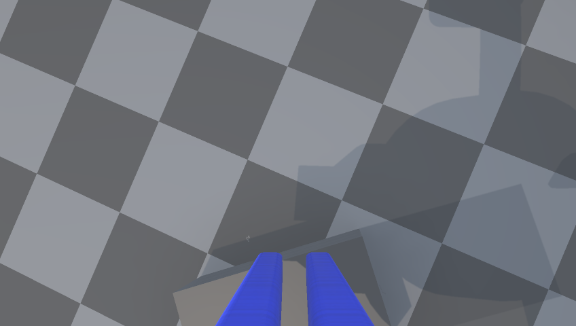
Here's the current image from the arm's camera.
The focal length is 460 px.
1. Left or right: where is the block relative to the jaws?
Left.
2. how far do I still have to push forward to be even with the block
About 21 mm.
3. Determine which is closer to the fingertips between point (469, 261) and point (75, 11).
Point (469, 261).
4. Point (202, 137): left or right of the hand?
Left.
